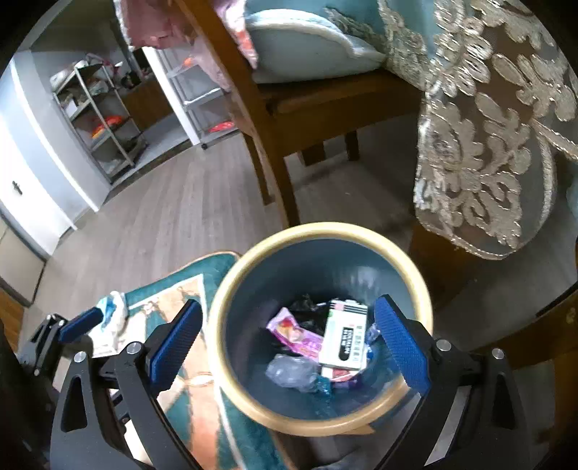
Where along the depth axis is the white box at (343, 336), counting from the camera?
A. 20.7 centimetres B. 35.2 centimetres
B.
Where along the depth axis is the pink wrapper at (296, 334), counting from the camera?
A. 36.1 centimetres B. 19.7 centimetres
A.
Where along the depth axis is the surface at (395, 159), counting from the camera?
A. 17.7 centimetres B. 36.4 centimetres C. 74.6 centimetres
C.
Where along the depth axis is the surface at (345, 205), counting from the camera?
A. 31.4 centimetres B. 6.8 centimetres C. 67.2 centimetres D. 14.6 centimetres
C.
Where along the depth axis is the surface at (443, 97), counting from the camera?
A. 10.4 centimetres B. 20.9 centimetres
A.
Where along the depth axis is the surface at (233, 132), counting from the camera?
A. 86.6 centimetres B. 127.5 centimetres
B.
